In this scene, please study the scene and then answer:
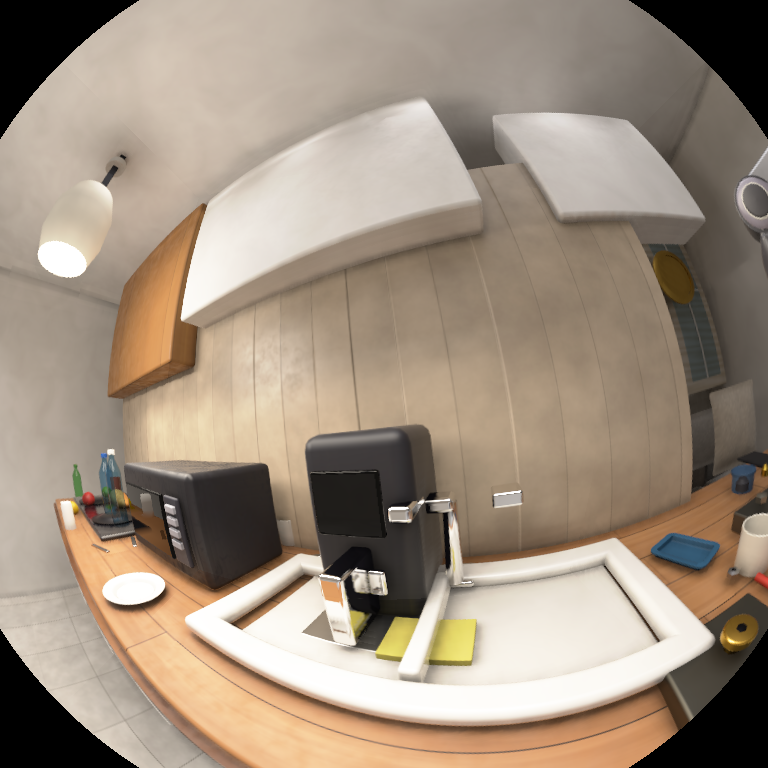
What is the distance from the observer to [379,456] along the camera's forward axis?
16.23 inches

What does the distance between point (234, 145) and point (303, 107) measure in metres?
0.40

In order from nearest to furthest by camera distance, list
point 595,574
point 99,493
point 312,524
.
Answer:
point 595,574
point 312,524
point 99,493

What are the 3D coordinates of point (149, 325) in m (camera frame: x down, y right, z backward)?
(-0.306, -1.228, -1.045)

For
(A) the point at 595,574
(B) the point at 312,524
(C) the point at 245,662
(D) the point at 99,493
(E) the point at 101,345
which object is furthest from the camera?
(E) the point at 101,345

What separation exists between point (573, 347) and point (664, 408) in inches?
13.09

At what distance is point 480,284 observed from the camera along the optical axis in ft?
2.18

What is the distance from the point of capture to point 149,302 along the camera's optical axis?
1094 mm

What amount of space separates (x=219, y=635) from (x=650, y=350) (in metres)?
1.12

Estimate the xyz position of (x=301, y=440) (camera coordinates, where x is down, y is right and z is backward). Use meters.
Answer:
(0.170, -0.248, -0.790)

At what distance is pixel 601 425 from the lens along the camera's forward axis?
0.52 m

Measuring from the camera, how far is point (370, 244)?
70.3 cm

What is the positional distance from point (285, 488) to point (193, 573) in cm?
40.4

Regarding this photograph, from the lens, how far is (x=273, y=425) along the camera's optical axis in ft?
2.73

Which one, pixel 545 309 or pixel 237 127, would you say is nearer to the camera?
pixel 545 309

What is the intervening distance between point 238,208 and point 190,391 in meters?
0.83

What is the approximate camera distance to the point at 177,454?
3.392 ft

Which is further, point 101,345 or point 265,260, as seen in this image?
point 101,345

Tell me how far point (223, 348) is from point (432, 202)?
91.6cm

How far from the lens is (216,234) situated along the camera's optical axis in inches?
35.75

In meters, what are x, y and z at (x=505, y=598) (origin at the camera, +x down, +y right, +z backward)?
(0.395, 0.224, -0.361)

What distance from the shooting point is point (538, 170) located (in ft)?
1.93

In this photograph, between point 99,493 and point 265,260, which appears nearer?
point 265,260
